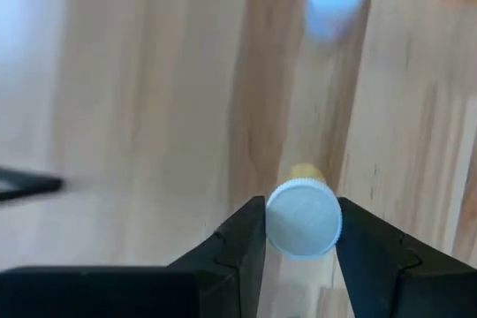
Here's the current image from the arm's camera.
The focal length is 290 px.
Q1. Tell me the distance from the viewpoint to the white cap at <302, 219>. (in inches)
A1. 3.6 in.

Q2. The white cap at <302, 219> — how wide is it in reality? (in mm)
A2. Looks like 26 mm.

